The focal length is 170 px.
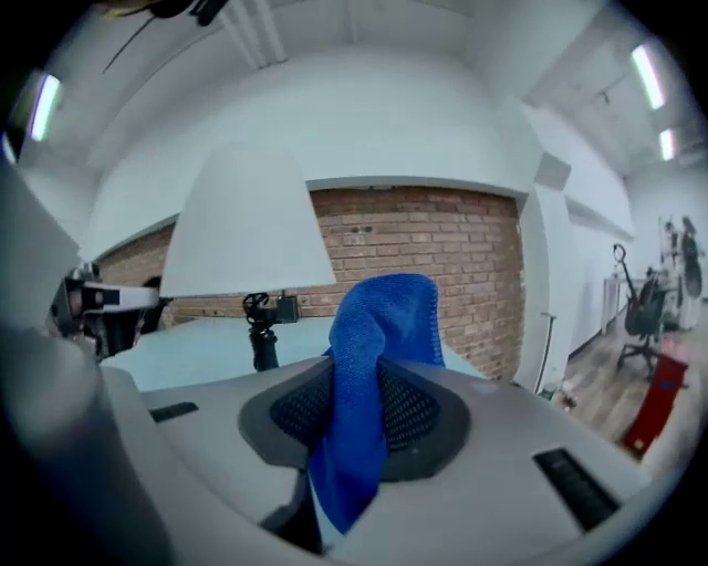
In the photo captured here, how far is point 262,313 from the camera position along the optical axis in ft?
0.63

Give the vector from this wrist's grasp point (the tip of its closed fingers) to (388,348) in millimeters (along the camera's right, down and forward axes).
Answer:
(29, -4, 2)

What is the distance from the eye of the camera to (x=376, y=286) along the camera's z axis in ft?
0.39

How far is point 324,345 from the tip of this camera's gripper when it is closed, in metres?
0.44

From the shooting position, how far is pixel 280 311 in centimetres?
73.8

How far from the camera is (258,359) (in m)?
0.20

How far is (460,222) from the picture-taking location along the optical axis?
0.87 m

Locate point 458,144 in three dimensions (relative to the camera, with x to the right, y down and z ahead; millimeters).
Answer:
(592, -776, 733)

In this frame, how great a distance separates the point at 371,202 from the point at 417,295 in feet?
2.80

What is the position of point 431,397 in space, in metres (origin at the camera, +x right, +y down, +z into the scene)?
(0.032, 0.052, 0.060)

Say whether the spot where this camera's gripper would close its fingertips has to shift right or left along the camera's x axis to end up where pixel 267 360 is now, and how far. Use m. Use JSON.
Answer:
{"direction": "left", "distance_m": 0.115}

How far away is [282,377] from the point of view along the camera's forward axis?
0.227 ft

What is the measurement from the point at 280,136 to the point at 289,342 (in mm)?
1048

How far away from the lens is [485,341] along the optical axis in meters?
0.88

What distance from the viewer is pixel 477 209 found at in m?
0.87

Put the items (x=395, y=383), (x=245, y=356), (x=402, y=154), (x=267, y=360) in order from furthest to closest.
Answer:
(x=402, y=154)
(x=245, y=356)
(x=267, y=360)
(x=395, y=383)

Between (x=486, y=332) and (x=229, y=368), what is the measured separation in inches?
49.97

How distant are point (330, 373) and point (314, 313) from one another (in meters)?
0.80

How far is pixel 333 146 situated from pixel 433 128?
59.3cm

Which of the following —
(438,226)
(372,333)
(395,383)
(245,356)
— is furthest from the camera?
(438,226)

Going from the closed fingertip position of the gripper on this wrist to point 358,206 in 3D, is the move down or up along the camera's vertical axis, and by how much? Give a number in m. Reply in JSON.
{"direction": "up", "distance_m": 0.436}

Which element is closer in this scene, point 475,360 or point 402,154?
point 402,154

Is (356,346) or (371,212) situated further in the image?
(371,212)

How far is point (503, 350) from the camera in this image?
2.893 feet

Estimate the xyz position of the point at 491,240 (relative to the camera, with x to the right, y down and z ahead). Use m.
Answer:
(0.846, -0.231, 0.874)

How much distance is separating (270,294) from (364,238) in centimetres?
59.6
